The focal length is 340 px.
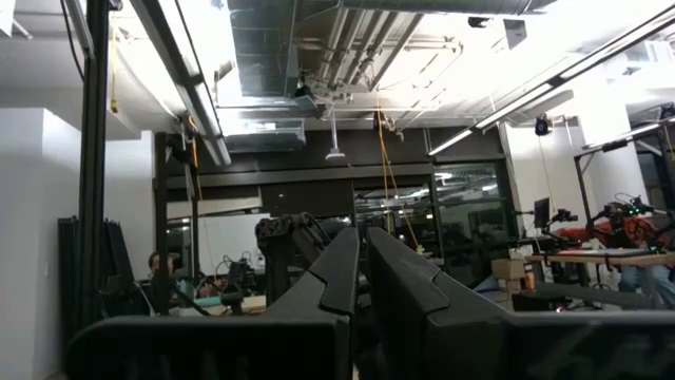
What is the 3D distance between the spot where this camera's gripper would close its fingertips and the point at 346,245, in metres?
0.021

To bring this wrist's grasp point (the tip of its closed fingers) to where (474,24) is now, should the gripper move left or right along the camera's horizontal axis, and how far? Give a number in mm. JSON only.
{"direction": "right", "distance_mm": 1171}

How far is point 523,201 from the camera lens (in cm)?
495.5

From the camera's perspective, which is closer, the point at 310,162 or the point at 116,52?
the point at 116,52

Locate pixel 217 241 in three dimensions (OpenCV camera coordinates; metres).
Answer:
(-1.636, 0.744, 4.753)

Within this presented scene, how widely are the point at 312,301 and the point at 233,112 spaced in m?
4.038

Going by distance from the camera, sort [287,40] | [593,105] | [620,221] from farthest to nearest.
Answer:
1. [593,105]
2. [620,221]
3. [287,40]

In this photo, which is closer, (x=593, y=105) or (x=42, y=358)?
(x=42, y=358)

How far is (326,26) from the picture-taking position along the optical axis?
2.870m

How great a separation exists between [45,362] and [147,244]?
1.288 metres

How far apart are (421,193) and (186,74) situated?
3819 mm

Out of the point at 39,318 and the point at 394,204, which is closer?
the point at 39,318

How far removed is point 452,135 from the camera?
5.450m

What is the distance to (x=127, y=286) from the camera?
1968 mm

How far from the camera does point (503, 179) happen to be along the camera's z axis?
5.434 meters

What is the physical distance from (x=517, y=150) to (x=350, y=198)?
264.1 centimetres

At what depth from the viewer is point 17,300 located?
2991mm

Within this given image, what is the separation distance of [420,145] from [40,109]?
4720 millimetres

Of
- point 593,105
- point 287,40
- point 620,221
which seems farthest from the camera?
point 593,105

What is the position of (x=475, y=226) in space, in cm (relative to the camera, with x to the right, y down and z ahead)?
(215.6, 59.7, 526.3)

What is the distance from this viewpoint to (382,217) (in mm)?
5161

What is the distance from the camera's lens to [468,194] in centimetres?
535.1

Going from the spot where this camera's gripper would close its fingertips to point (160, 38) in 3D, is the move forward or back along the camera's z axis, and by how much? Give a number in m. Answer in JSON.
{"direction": "forward", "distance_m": 1.945}

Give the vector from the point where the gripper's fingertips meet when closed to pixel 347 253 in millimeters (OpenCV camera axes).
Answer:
(-8, -2, -25)

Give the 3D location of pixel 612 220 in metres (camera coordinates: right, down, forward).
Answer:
(2.827, 0.331, 3.451)

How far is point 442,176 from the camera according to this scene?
5369 mm

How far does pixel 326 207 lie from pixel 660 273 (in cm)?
365.8
